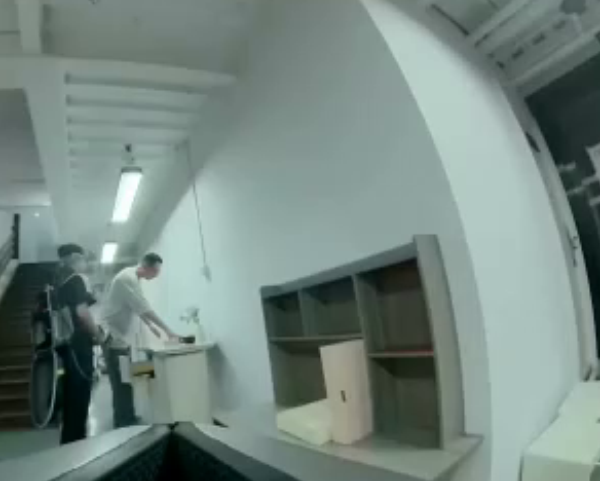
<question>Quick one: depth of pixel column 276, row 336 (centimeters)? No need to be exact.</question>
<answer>149 cm.</answer>
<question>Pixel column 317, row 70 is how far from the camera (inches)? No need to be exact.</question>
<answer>It's 53 in away.</answer>
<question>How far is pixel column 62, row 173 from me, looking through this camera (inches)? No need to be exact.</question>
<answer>It's 80 in away.</answer>
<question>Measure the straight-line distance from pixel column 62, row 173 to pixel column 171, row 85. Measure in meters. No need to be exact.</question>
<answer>Straight line: 1.19 m.</answer>
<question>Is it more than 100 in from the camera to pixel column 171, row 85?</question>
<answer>Nope</answer>
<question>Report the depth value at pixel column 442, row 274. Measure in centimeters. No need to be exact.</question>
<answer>That's 95 cm.</answer>
